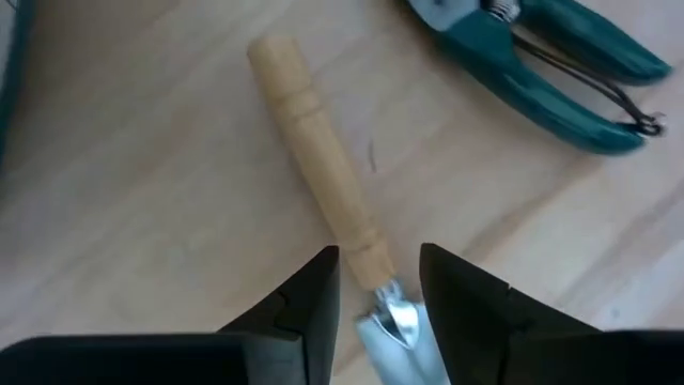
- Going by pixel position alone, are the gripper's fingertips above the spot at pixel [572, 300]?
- yes
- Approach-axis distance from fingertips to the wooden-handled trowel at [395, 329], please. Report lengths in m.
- 0.010 meters
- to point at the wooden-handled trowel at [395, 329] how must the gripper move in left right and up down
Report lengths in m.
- right 0.009 meters and down 0.037 meters
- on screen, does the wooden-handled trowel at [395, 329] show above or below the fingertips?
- below
